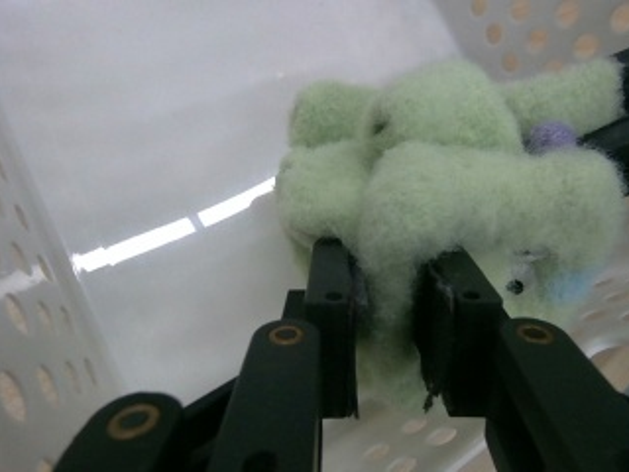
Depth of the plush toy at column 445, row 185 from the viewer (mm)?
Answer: 79 millimetres
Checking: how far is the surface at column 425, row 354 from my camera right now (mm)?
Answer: 86 millimetres
